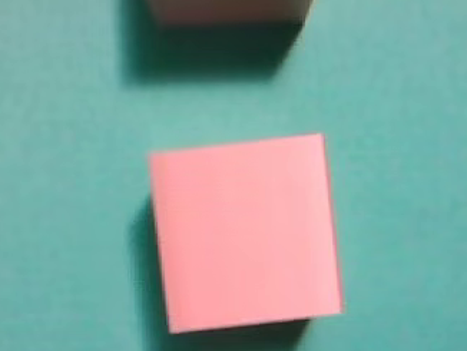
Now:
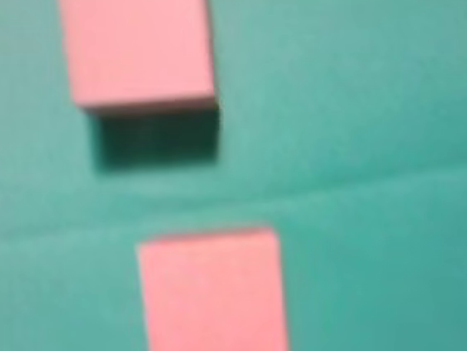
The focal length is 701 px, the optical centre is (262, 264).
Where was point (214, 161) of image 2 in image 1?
out of view
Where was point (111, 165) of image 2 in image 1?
out of view
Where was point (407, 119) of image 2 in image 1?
out of view
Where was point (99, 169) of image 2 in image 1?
out of view
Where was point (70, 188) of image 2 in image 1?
out of view
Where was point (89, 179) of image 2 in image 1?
out of view
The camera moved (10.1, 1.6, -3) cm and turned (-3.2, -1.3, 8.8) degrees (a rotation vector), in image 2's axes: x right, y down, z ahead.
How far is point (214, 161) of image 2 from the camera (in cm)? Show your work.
Same point in image 1: out of view, so can't triangulate
Estimated depth ≈ 17.7 cm
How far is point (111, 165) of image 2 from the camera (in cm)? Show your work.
Same point in image 1: out of view, so can't triangulate
Estimated depth ≈ 17.6 cm
